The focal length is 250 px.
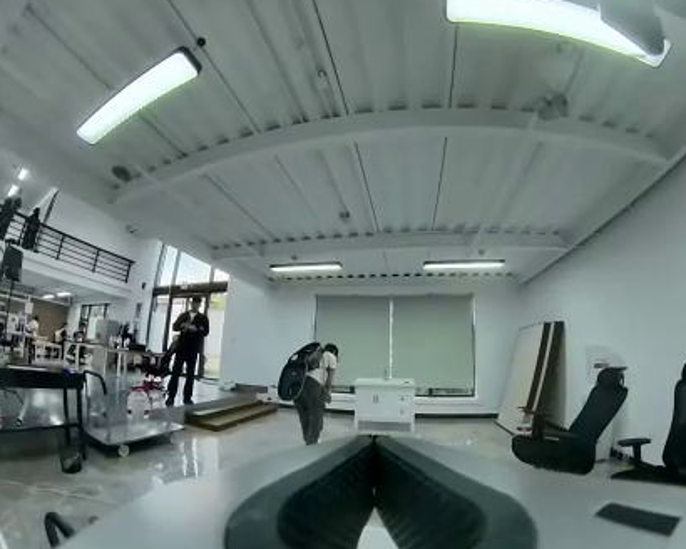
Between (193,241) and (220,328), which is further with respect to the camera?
(220,328)

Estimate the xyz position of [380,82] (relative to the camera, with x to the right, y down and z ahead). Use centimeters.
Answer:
(22.1, -129.1, 151.3)

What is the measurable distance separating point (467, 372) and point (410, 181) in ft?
13.292

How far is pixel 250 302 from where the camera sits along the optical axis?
5639 mm

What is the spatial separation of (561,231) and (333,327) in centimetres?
451.3

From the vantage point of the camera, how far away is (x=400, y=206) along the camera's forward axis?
290.8 cm

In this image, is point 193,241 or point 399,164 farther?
point 193,241

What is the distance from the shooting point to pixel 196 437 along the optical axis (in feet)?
9.237

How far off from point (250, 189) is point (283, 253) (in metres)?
1.391

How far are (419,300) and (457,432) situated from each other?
2.736m

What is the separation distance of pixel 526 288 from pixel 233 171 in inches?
212.29

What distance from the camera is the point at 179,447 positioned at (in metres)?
2.395

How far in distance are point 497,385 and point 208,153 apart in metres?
5.811

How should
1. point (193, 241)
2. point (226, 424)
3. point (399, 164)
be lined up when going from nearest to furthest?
point (399, 164)
point (226, 424)
point (193, 241)

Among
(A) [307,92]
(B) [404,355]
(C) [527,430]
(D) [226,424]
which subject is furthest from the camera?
(B) [404,355]

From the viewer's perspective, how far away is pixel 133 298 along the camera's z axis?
5574mm

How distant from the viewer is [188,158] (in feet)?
7.167

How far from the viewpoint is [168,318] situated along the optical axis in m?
5.514

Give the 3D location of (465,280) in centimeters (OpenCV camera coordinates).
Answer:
(256.1, 7.5, 493.3)

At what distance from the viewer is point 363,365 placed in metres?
5.125

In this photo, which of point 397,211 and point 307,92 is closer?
point 307,92

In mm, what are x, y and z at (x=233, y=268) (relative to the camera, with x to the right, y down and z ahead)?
(-2101, -145, 4753)

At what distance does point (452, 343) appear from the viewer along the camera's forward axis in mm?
4777
